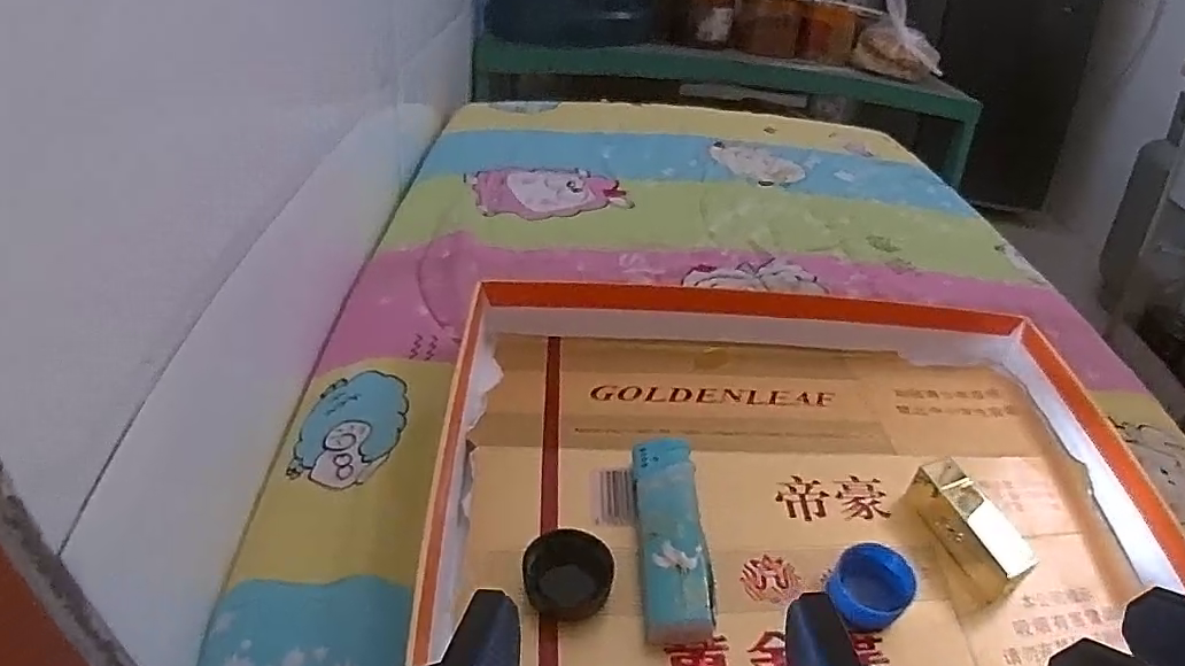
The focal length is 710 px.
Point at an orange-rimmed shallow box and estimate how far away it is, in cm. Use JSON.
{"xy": [807, 408], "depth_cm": 32.4}
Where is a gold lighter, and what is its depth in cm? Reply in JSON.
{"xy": [980, 537], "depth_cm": 24.8}
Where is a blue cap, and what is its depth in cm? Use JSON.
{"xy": [872, 583], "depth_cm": 24.3}
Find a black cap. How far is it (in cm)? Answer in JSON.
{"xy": [565, 563], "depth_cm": 23.3}
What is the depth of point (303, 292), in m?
0.309
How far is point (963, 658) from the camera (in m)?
0.227
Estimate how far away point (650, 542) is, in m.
0.238
